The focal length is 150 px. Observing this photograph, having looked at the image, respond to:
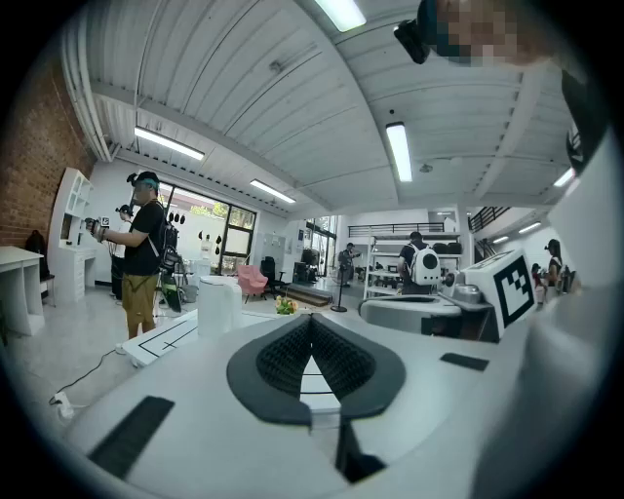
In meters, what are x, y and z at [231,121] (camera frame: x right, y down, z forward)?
(-1.069, -1.691, 1.505)

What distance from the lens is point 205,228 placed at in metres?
3.39

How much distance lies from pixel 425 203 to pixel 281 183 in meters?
3.37

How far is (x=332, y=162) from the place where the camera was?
2324 mm

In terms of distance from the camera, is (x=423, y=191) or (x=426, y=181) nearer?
(x=426, y=181)

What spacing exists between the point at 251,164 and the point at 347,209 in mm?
2689

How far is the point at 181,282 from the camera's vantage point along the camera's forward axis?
2.64m

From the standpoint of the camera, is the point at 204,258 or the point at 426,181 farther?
the point at 204,258

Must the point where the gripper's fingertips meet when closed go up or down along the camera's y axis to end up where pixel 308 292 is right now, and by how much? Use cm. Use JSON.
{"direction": "down", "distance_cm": 121.9}

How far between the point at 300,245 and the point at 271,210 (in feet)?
5.84

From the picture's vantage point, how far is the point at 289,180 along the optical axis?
114.24 inches

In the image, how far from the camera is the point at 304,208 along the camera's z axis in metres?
4.68

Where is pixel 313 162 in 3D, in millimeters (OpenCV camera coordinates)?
(58, -1462, 2387)

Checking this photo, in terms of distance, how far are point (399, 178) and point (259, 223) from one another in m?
3.88

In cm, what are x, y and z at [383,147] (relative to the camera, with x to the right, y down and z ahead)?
(97.0, -129.1, 161.6)

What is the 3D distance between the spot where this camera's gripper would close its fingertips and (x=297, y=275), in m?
5.17

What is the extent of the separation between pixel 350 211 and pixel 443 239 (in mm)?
2346

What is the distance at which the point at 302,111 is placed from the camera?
1.39 m

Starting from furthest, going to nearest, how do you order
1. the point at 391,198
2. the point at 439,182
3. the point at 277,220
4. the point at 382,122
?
1. the point at 277,220
2. the point at 391,198
3. the point at 439,182
4. the point at 382,122

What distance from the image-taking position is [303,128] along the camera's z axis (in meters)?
1.65

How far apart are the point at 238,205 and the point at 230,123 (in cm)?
271.4

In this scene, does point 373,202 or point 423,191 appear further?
point 373,202

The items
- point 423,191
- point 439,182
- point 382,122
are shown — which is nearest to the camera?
point 382,122

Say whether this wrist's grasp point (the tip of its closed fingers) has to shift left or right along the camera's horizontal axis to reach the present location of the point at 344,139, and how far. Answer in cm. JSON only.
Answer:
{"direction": "right", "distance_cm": 47.6}

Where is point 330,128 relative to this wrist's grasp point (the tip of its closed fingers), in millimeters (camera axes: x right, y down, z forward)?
(251, -1581, 1502)

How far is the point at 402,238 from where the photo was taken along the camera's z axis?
2888 millimetres

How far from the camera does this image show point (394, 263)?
2.99 meters
